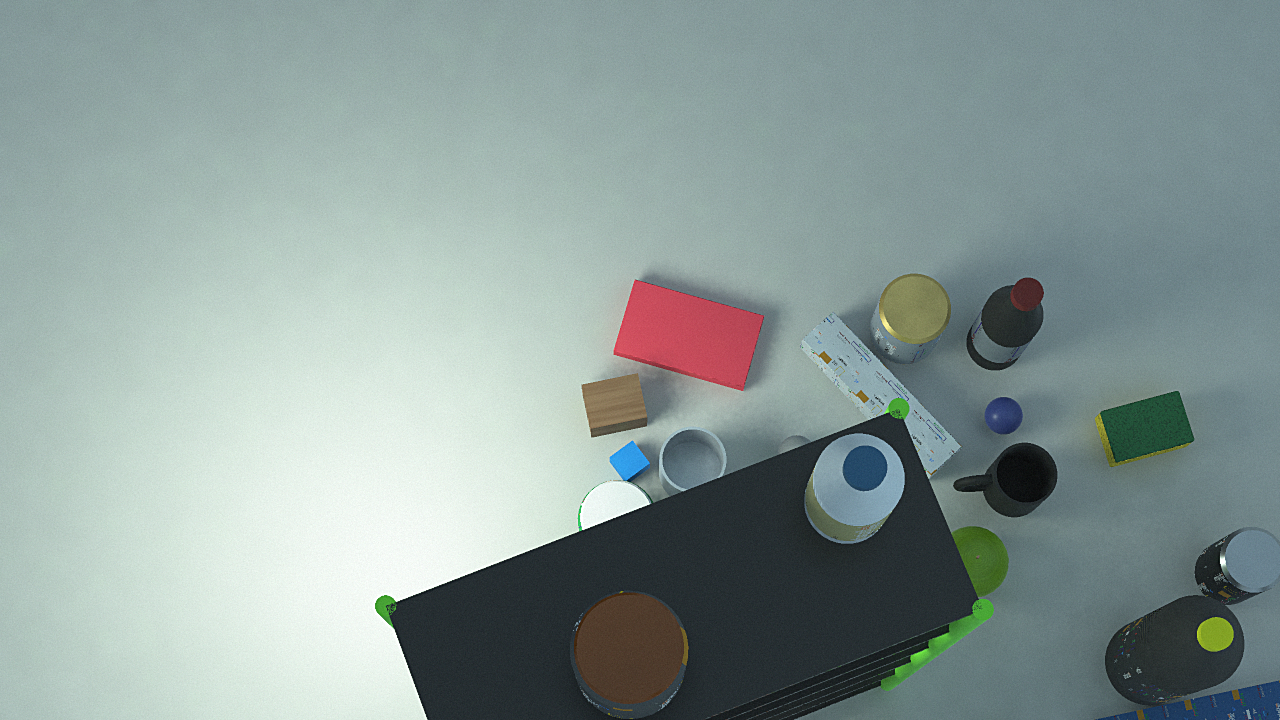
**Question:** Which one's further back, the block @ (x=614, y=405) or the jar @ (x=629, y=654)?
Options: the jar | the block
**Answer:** the block

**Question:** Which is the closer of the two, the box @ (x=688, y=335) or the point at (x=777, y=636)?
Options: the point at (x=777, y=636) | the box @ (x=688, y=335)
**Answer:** the point at (x=777, y=636)

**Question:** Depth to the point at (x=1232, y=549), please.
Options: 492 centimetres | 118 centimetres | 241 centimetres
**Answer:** 241 centimetres

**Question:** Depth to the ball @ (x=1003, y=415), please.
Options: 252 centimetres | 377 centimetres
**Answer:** 252 centimetres

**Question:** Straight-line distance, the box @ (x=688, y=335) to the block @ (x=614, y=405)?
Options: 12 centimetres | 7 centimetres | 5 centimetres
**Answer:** 12 centimetres

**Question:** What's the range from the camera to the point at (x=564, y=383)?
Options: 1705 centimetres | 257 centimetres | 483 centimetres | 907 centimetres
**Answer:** 257 centimetres

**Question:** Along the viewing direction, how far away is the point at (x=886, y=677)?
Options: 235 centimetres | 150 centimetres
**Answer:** 235 centimetres

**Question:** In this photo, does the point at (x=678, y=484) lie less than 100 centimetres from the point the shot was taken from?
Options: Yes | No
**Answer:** No

